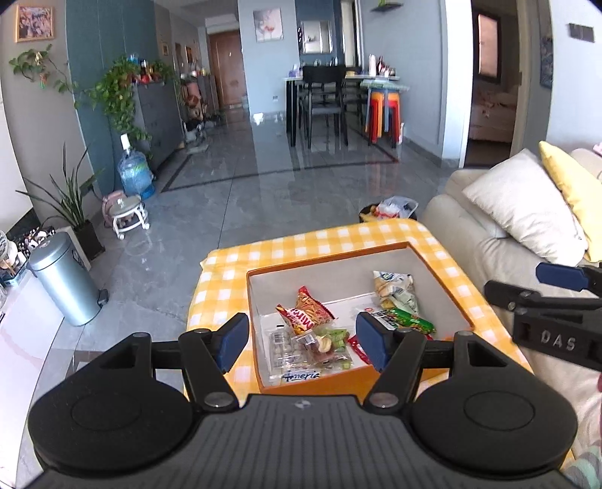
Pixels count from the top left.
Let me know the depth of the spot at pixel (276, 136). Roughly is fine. 3.1 meters.
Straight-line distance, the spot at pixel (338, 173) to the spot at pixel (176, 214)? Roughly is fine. 1.2 meters or so.
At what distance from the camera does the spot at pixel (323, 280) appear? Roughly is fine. The camera is 0.5 meters from the spot at pixel (323, 280).
